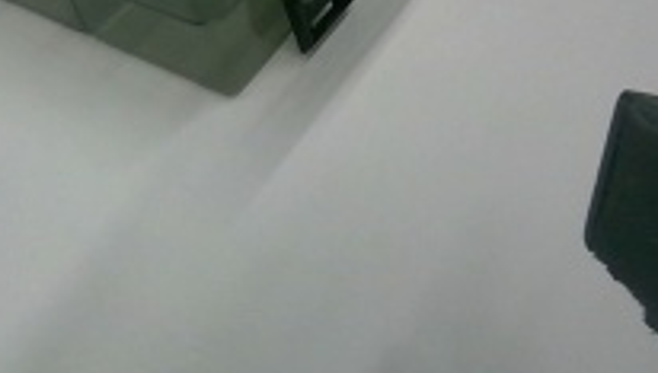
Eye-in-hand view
Q: the depth at the spot at pixel <634, 11>?
A. 30 centimetres B. 15 centimetres C. 43 centimetres D. 21 centimetres
A: D.
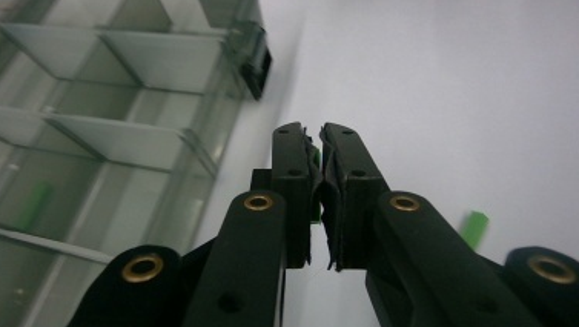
Q: the depth at the spot at pixel <558, 36>?
A. 18 centimetres B. 26 centimetres C. 12 centimetres
A: A.
